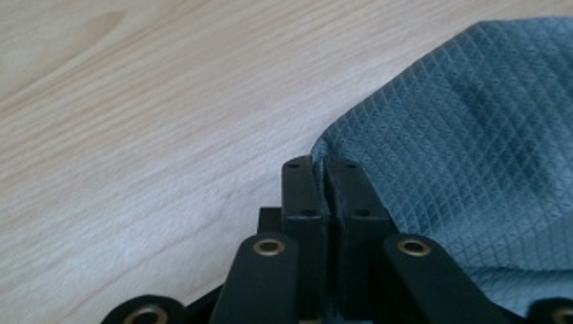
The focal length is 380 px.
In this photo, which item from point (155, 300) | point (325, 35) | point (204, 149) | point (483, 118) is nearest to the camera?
point (155, 300)

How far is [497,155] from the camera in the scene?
10.2 cm

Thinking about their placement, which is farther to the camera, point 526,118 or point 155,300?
point 526,118

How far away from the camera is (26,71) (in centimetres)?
13.9

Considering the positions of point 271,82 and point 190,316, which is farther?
point 271,82

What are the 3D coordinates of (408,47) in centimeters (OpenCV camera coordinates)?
(4.6, -4.3, 14.3)

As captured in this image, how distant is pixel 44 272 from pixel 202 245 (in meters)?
0.047

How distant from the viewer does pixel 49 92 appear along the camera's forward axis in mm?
135

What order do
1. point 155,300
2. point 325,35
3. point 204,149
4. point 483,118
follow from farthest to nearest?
point 325,35 > point 204,149 > point 483,118 > point 155,300

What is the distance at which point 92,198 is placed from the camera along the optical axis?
0.118 m

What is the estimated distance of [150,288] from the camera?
0.107 metres

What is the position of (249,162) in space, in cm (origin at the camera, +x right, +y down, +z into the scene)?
(-1.2, 0.0, 12.4)

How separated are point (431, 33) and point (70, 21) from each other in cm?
14.2

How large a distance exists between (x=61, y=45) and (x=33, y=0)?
30 mm

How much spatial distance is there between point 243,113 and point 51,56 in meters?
0.079

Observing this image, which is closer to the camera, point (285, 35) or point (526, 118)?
point (526, 118)

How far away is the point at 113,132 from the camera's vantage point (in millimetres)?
128

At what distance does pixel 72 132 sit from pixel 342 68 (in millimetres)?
98

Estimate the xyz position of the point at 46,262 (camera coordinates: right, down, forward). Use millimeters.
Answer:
(-72, 30, 110)

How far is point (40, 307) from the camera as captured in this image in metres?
0.105

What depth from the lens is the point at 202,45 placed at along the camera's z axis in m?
0.144

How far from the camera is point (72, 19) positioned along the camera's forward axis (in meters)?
0.149

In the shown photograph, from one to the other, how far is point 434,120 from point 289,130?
0.152ft
